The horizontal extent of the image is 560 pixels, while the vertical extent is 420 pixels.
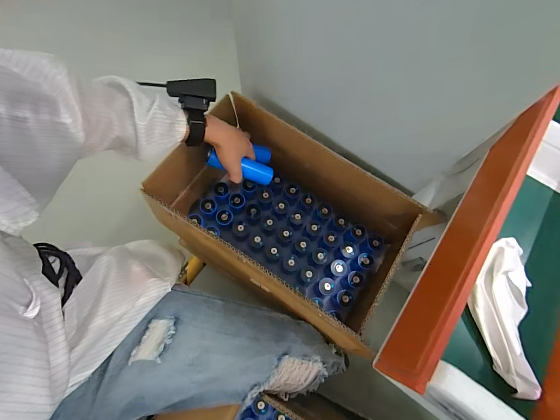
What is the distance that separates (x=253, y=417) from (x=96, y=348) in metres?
0.387

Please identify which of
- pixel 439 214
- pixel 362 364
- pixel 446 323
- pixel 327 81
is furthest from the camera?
pixel 362 364

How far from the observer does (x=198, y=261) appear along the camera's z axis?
40.03 inches

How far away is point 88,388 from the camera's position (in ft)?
1.202

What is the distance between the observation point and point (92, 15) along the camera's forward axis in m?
0.456

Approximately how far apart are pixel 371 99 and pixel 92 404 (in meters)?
0.793

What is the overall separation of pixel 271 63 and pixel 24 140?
0.473 metres

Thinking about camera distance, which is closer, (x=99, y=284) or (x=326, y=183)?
(x=99, y=284)

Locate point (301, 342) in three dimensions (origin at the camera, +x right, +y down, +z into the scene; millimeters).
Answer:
(36, 227, 473)

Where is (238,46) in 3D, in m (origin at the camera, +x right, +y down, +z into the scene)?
(-0.080, -0.312, 0.526)

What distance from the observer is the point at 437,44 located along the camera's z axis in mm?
546

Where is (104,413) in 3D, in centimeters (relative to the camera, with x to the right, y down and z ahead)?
(-25.1, 29.0, 39.4)

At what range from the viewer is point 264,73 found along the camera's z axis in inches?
23.84

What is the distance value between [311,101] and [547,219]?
1.696 feet

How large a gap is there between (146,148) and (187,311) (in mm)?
250

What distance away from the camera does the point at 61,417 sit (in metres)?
0.341

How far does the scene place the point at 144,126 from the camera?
0.355 metres

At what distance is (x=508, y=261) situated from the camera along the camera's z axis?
0.356 meters

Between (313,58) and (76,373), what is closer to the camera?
(76,373)

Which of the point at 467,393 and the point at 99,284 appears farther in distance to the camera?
the point at 99,284

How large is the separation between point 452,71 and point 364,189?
32.9 cm

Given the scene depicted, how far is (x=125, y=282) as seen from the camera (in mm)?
411

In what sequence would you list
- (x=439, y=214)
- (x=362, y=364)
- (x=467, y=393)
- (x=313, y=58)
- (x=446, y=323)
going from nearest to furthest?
(x=467, y=393)
(x=446, y=323)
(x=439, y=214)
(x=313, y=58)
(x=362, y=364)
